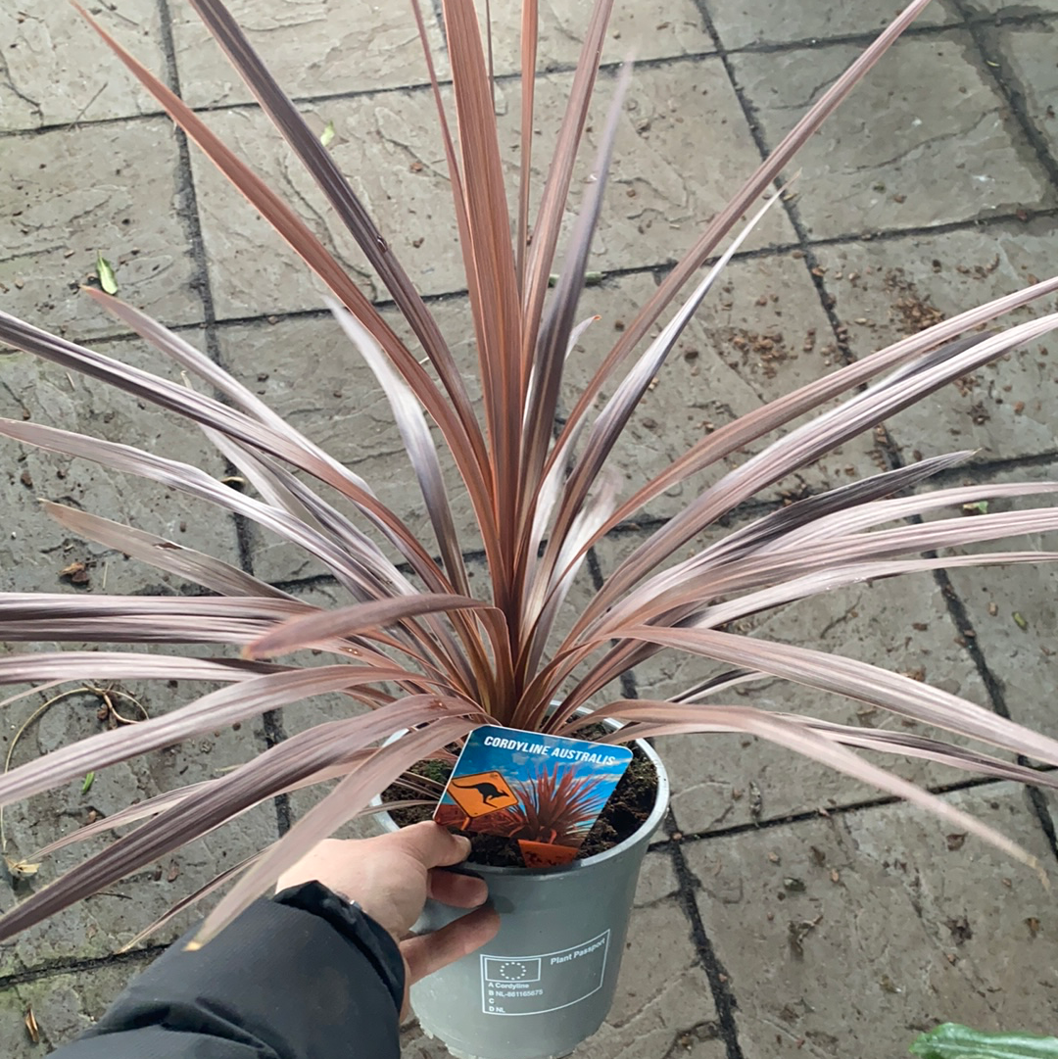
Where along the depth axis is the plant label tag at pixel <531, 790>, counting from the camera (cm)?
about 85.4 centimetres
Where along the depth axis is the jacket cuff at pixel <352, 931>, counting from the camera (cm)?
about 85.9 centimetres
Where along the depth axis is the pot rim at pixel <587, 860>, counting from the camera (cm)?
about 89.3 centimetres
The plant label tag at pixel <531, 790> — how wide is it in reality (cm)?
about 9.4 centimetres
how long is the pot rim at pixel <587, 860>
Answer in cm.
about 16.0 centimetres
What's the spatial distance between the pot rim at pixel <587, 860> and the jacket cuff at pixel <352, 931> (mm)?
about 137 millimetres
